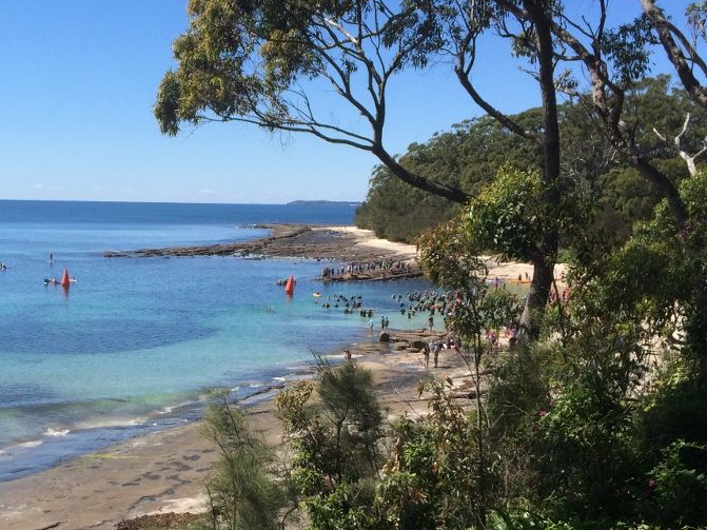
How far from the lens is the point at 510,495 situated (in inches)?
286

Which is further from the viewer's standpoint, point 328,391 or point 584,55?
point 584,55

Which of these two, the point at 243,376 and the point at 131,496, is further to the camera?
the point at 243,376

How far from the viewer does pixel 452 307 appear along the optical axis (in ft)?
28.3

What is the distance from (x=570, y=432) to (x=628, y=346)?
1458mm

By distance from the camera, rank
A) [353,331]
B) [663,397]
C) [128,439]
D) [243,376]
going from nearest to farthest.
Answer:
[663,397], [128,439], [243,376], [353,331]

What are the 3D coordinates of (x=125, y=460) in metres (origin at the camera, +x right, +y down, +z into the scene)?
(-4.44, 3.83, 17.95)

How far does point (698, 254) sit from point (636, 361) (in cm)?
98

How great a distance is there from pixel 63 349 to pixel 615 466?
30199 millimetres

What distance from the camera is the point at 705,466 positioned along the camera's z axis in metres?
5.58

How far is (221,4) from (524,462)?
9.65 m

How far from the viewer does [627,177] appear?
44578 mm

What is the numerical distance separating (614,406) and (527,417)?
90 centimetres

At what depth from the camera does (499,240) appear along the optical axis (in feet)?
28.9

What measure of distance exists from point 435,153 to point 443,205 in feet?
23.3

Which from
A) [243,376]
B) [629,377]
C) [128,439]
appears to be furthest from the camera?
[243,376]

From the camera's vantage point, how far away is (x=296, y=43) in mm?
14886

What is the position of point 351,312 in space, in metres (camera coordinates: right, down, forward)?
(-0.14, 2.23, 44.21)

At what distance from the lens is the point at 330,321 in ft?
134

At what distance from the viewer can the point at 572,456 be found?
20.9 feet

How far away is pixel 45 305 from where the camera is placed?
4810 cm

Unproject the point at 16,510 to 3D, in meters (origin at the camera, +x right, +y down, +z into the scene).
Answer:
(-5.47, 3.98, 14.61)

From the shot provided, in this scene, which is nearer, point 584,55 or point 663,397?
point 663,397
